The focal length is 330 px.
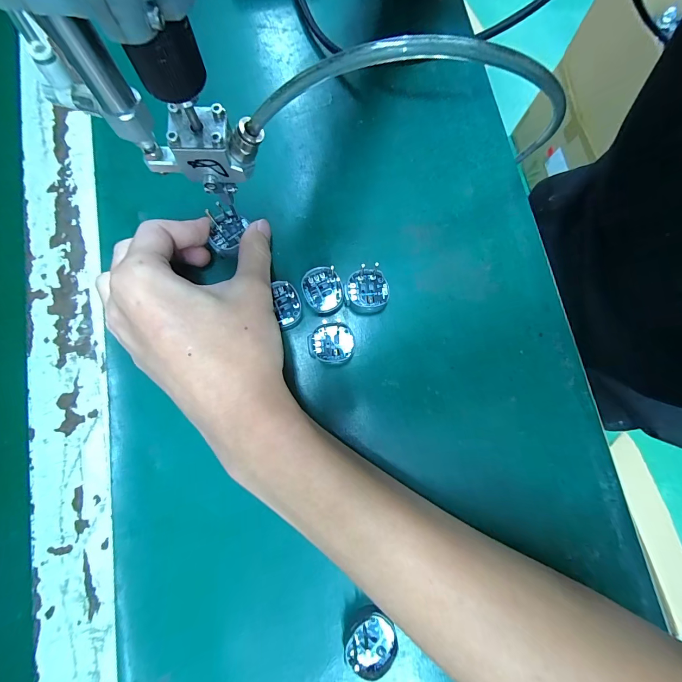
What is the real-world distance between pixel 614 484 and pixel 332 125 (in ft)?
0.981

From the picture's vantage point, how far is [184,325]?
15.0 centimetres

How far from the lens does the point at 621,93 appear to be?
21.74 inches

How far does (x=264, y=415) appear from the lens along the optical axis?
14.5 centimetres

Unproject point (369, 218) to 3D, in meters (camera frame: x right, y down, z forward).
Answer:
(0.020, -0.085, 0.227)

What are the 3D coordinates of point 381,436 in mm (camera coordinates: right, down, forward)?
(24, 57, 196)

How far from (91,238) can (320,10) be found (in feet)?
0.826

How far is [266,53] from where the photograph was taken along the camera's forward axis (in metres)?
0.246

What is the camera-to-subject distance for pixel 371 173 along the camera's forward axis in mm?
234

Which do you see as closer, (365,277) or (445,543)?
(445,543)

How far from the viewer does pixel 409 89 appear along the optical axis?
0.243 m

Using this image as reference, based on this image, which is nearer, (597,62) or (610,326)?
(610,326)

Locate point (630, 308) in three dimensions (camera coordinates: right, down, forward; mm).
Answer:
(263, -29, 298)

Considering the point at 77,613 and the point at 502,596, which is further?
the point at 77,613

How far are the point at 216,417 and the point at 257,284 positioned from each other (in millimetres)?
73

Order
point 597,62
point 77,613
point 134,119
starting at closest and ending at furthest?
point 134,119
point 77,613
point 597,62

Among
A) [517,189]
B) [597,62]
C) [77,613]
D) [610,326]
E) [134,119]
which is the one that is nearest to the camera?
[134,119]

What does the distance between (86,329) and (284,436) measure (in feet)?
0.523

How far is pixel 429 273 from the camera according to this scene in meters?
0.217

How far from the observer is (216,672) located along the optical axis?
0.175 meters

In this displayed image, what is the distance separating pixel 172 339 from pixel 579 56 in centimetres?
75.8

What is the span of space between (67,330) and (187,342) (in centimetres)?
11.9

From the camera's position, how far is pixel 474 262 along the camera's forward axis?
8.60 inches
